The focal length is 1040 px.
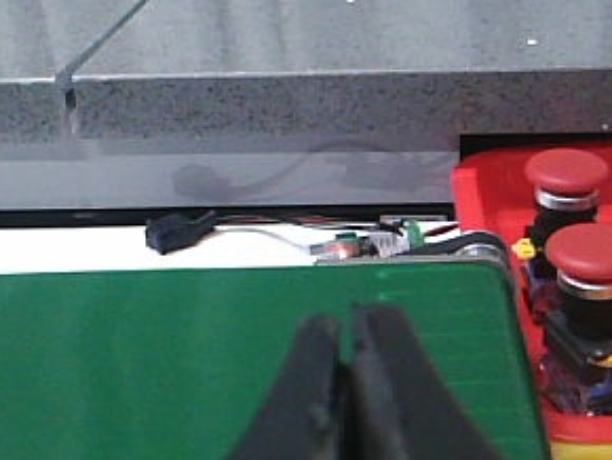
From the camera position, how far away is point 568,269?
40.1cm

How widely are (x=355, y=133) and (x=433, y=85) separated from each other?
0.053 metres

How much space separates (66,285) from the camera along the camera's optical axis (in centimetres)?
42.0

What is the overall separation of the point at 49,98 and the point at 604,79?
0.306 metres

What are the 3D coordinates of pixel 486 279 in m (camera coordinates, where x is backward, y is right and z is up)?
(-0.406, 0.070, -0.019)

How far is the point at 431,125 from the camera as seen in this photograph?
0.574 m

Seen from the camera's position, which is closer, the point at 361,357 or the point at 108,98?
the point at 361,357

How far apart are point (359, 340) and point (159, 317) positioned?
295mm

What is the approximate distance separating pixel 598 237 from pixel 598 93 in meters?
0.170

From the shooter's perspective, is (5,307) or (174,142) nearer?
(5,307)

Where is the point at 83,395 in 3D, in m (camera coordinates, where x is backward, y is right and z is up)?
(-0.356, -0.073, -0.054)

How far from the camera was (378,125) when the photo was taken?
577 mm

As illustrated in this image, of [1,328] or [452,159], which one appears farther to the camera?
[452,159]

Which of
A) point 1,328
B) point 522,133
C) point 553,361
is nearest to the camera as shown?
point 1,328

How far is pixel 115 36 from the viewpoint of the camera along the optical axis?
2.122 feet

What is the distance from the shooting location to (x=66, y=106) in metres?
0.585

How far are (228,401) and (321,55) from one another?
28.9 centimetres

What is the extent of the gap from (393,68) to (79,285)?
228 millimetres

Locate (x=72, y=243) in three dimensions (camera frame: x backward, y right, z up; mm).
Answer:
(-615, -135, -7)

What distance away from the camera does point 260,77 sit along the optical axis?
569mm

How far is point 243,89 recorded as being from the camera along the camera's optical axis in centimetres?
57.3

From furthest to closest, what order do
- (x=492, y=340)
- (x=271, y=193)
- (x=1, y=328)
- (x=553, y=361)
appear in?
(x=271, y=193) → (x=553, y=361) → (x=1, y=328) → (x=492, y=340)

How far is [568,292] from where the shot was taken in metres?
0.410
